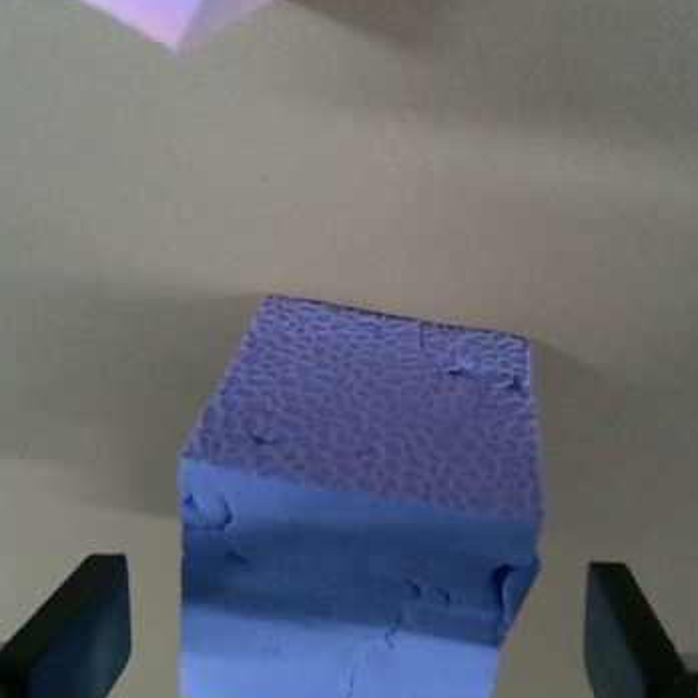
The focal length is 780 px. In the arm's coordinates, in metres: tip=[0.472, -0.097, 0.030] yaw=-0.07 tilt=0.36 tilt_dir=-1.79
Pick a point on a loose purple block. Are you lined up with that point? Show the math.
Loose purple block: pixel (364, 520)
Where the gripper would land: (358, 601)
Offset right in the picture ≈ 0.005 m
Offset up in the picture ≈ 0.039 m
Picture right, in the arm's axes = (cos(yaw), sin(yaw)) = (cos(-0.07), sin(-0.07)) = (0.998, -0.070)
Picture up, in the arm's axes = (-sin(yaw), cos(yaw)) = (0.070, 0.998)
Move = offset right × picture right + offset up × picture up = 0.005 × (0.998, -0.070) + 0.039 × (0.070, 0.998) = (0.008, 0.039) m
New position = tip + move = (0.472, -0.097) + (0.008, 0.039) = (0.480, -0.058) m
Distance to move = √(0.008² + 0.039²) = 0.040 m
Lined up (within 0.02 m)? 0.040 ≥ 0.02, so no
